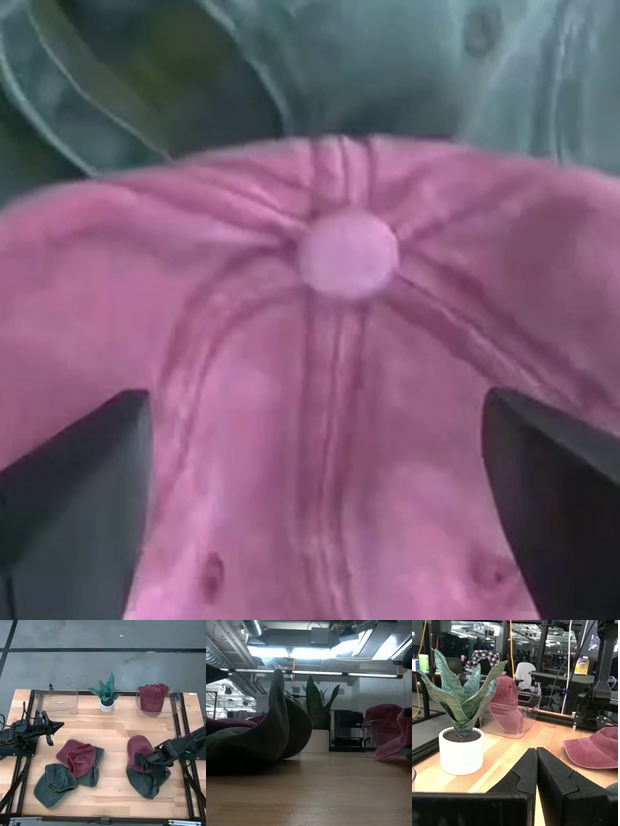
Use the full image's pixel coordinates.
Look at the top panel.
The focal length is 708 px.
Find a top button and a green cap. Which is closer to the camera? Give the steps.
Top button: at (350, 250), depth ≈ 11.5 cm
Green cap: at (263, 26), depth ≈ 13.6 cm
Comparison: 11.5 < 13.6
Closer: top button
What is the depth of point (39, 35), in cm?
13.2
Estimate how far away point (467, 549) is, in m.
0.111
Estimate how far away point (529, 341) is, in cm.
11.2
